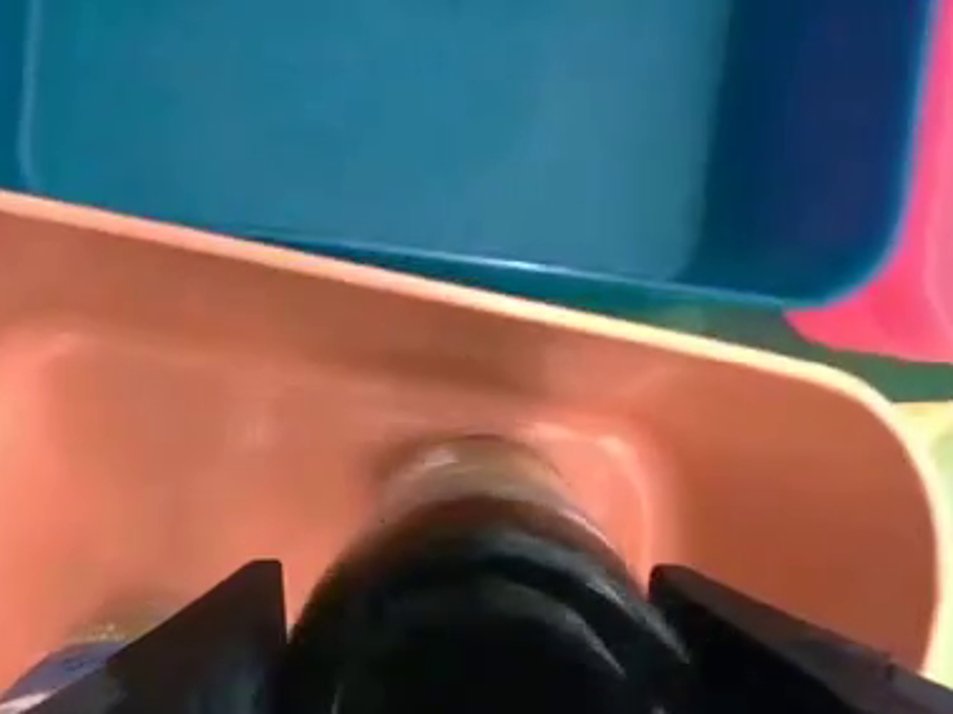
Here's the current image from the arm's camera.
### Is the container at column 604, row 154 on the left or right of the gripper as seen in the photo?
right

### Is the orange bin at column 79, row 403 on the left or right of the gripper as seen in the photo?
left

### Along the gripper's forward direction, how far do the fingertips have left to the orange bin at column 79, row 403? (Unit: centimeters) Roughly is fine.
about 9 cm

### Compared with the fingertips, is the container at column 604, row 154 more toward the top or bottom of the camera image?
top

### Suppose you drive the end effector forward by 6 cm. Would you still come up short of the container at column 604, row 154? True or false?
true

